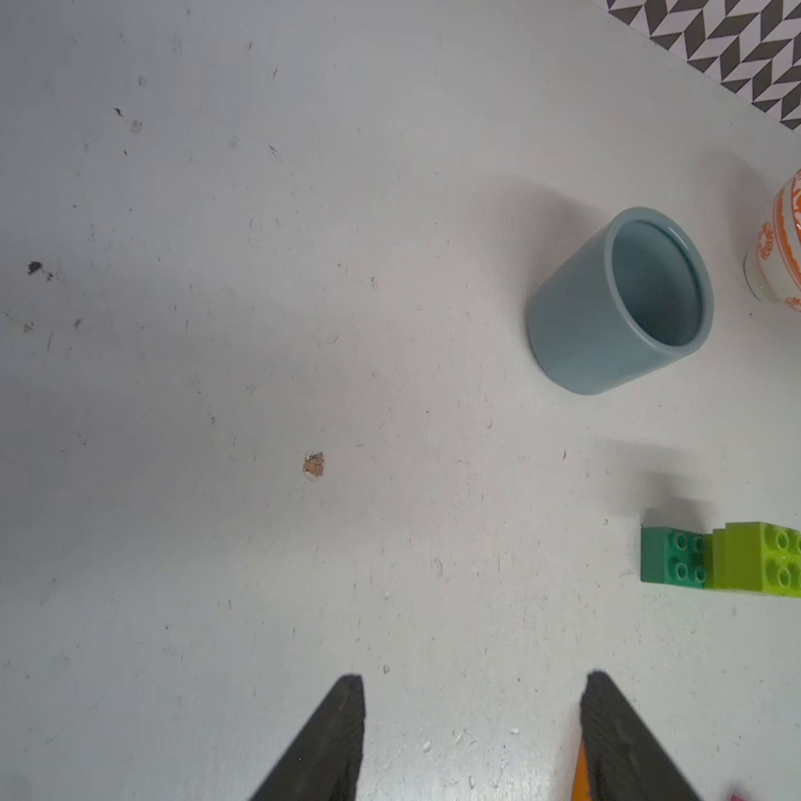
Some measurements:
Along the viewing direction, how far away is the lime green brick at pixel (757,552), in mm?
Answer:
242mm.
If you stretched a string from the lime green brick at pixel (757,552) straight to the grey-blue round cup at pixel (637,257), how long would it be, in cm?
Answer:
16.5cm.
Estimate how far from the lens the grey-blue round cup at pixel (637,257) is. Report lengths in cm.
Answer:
25.6cm.
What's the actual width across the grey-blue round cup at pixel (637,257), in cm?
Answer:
7.0cm.
